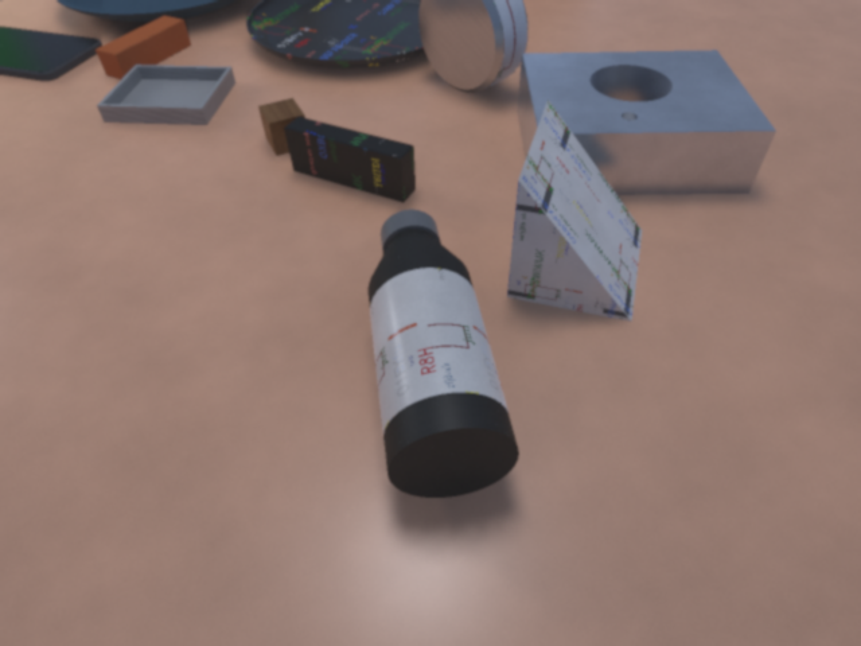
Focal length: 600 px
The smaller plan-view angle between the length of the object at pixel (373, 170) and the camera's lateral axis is 27 degrees.
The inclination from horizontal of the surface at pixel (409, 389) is 32 degrees.
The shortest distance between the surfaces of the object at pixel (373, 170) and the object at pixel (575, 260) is 7.6 cm.
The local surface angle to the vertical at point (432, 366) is 82 degrees.
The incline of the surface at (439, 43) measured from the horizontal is 90 degrees.
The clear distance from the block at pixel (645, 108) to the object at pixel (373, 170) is 7.2 cm.
